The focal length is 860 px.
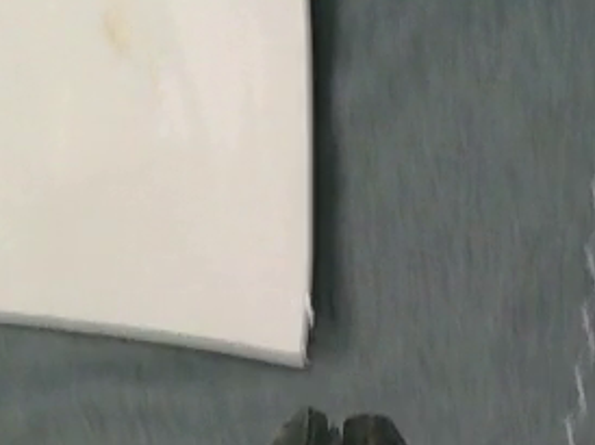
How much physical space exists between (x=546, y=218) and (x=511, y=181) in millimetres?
18

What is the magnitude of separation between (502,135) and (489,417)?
107 mm

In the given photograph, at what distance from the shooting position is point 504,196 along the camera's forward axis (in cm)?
30.1

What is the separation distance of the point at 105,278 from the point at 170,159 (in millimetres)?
60

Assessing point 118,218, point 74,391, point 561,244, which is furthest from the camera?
point 74,391

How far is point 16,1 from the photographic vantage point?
0.361 m

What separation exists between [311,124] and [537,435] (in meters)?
0.144

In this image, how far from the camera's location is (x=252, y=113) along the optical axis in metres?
0.327

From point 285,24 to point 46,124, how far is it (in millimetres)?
115

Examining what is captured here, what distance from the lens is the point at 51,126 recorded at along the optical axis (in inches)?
14.37

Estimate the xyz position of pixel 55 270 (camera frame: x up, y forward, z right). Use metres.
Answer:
(-0.021, 0.373, -0.104)

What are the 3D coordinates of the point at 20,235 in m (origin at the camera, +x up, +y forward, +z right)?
(-0.006, 0.378, -0.119)

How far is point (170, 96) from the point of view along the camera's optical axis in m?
0.341

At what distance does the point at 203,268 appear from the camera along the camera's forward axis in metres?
0.345

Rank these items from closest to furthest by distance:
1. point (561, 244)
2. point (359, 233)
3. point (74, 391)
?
point (561, 244) → point (359, 233) → point (74, 391)

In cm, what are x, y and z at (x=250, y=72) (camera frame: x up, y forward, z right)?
(5.5, 32.5, -1.7)

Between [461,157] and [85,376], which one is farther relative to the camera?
[85,376]

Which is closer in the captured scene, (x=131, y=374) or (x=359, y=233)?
(x=359, y=233)

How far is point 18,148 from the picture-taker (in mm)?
373

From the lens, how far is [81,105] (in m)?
0.358

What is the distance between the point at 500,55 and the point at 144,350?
19.6 cm

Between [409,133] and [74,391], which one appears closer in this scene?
[409,133]

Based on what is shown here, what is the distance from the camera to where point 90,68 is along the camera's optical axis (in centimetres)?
35.4
